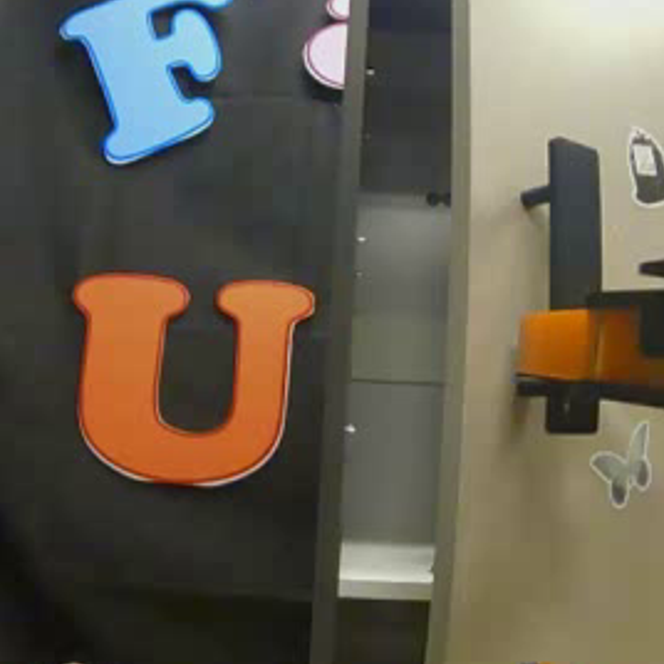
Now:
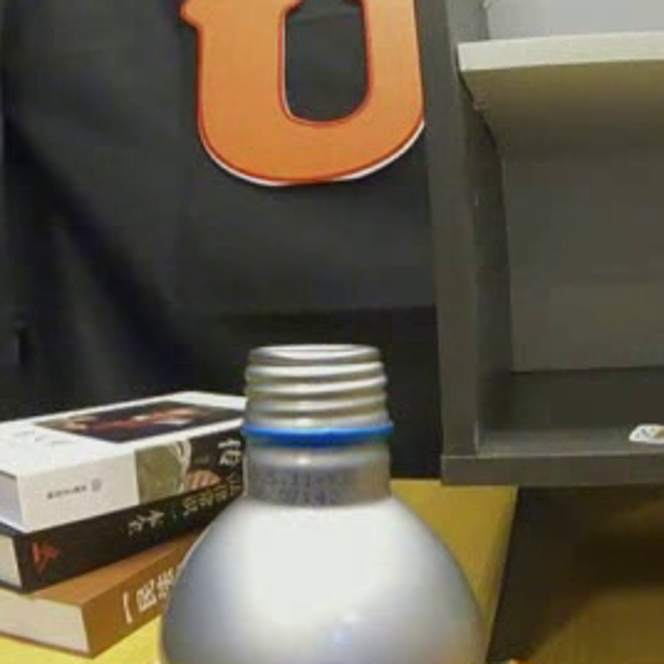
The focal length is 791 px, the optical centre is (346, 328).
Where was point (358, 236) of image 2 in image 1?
[217, 534]
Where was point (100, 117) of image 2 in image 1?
out of view
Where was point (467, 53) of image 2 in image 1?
[346, 572]
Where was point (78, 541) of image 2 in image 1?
out of view
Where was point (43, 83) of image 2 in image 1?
out of view
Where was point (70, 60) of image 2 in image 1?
out of view
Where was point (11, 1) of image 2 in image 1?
out of view
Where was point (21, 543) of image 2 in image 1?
out of view
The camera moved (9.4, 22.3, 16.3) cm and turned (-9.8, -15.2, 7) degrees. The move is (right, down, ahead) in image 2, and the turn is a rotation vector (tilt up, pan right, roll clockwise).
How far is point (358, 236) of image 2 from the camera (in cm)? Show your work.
Same point in image 1: (217, 534)
Lens distortion: too large to triangulate
Estimated depth ~ 80.1 cm
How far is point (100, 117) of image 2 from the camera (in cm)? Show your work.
Same point in image 1: out of view, so can't triangulate
Estimated depth ~ 88.0 cm
